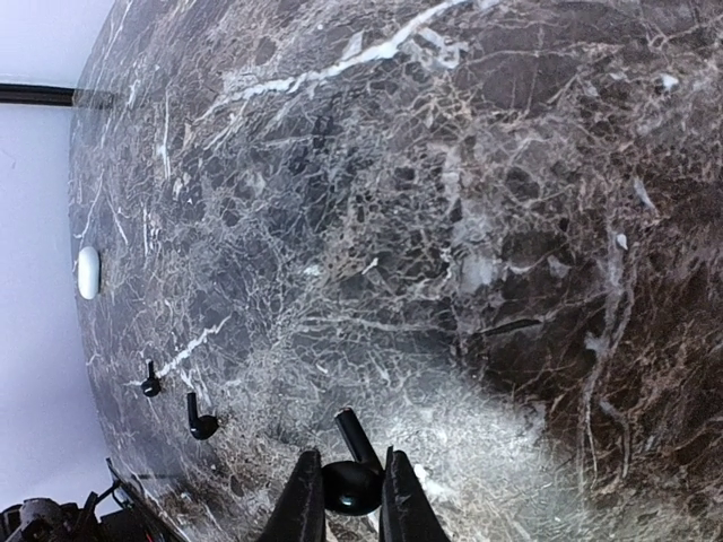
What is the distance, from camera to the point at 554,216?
93mm

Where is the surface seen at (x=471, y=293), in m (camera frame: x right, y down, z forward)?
(0.036, 0.006, 0.111)

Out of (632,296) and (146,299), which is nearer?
(632,296)

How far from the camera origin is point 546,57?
88 mm

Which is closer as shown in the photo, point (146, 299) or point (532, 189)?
point (532, 189)

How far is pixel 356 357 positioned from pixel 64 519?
336 millimetres

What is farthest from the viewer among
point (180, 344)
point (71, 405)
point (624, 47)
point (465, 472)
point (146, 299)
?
point (71, 405)

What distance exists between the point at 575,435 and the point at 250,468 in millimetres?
181

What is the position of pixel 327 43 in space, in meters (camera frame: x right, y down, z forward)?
(-0.010, -0.094, 0.140)

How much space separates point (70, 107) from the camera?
607 millimetres

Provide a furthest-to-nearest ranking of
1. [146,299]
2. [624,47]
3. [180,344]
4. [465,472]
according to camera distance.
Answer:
[146,299], [180,344], [465,472], [624,47]

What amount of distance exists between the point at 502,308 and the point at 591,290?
0.027 meters

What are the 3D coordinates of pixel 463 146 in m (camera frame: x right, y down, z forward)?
(0.034, -0.038, 0.108)

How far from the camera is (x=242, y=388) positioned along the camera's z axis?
19.8 cm

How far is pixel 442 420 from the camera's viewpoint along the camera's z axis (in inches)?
4.74

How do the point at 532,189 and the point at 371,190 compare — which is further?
the point at 371,190

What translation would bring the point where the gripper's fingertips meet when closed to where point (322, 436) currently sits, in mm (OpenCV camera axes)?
(-13, 20, 66)

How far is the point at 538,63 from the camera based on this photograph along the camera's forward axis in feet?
0.295

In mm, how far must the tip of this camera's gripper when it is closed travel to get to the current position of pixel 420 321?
52

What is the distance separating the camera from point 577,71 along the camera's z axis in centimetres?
8.3

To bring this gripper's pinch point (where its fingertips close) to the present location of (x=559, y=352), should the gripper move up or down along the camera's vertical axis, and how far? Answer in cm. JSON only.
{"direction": "up", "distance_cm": 3.0}

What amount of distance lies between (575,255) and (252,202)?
14.0 centimetres

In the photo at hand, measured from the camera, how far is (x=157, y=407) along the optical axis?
30.1cm

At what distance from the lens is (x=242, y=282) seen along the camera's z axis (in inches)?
7.39

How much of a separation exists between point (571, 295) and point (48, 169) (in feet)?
2.716

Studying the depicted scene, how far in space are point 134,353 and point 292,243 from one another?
0.851 ft

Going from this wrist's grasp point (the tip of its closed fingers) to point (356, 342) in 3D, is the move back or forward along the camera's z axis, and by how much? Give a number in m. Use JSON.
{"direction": "forward", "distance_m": 0.049}
